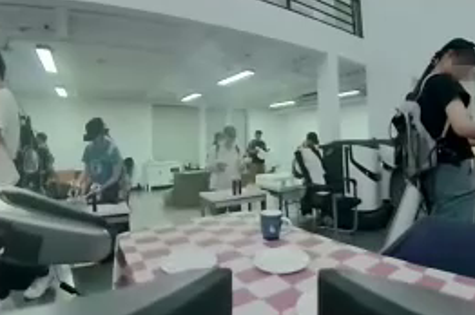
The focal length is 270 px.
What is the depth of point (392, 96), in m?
3.85
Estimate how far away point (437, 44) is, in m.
3.27
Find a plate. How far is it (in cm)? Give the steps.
Location: (278, 261)
Edge pixels: (254, 260), (309, 260)
Size in the image = 309 − 254 = 55 px
Real size ≈ 14.9 cm
Distance = focal length × real size / size in the image = 270 × 14.9 / 55 = 73.1 cm
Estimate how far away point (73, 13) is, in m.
2.66
